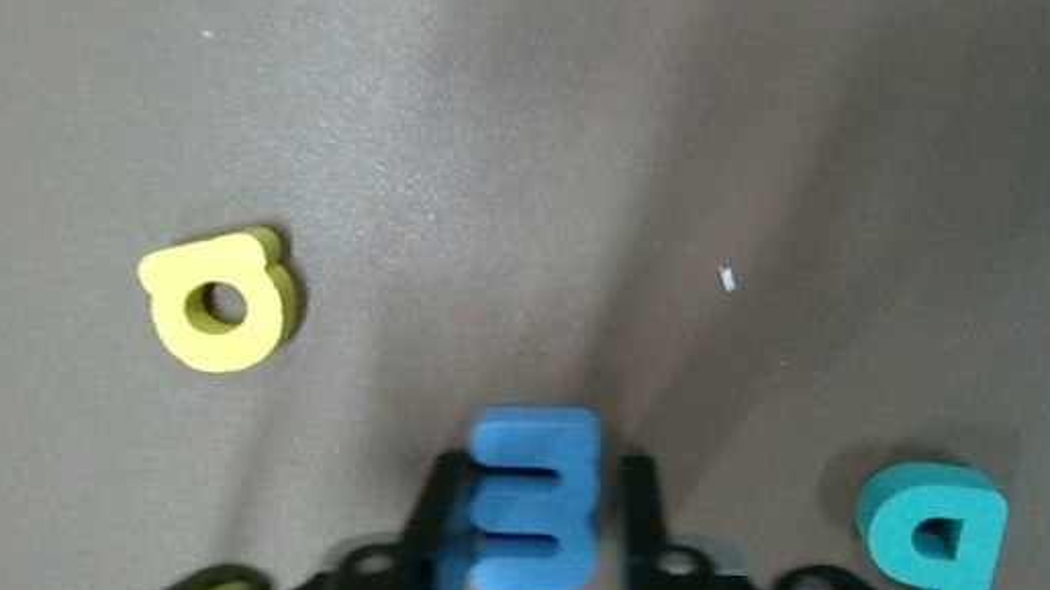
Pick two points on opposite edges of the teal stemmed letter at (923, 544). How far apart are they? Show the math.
Actual size ≈ 2.7 cm
Opposite edges: (858, 530), (998, 560)
Size in the image = √((998 − 858)² + (560 − 530)²) = 143 px
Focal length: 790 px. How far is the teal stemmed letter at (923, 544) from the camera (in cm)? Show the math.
Depth = focal length × actual size / size in the image = 790 × 2.7 / 143 = 14.9 cm
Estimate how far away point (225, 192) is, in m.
0.149
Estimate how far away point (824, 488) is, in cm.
15.5
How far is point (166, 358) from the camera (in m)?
0.155
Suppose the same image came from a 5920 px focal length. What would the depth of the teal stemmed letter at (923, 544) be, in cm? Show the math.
Depth = focal length × actual size / size in the image = 5920 × 2.7 / 143 = 111.8 cm
